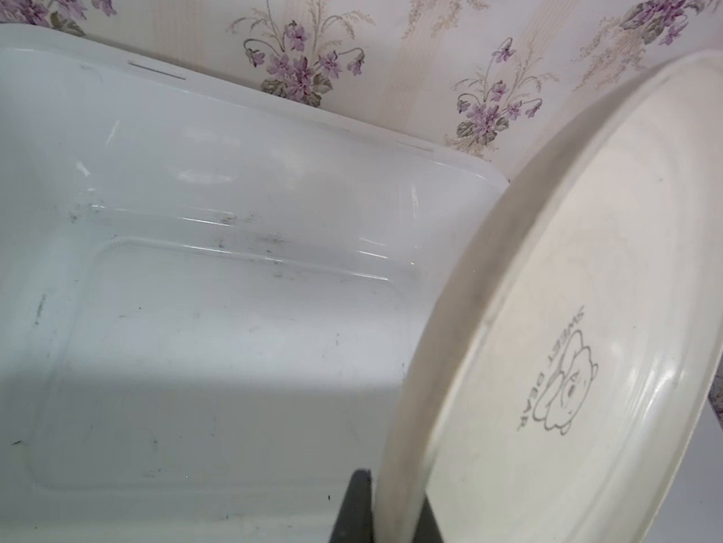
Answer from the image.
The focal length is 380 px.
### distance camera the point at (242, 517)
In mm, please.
308

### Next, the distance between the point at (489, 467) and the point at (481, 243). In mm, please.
85

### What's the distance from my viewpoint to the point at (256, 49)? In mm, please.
365

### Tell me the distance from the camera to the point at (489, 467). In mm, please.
121

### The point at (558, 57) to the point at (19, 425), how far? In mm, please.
582

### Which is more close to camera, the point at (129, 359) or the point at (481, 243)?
point at (481, 243)

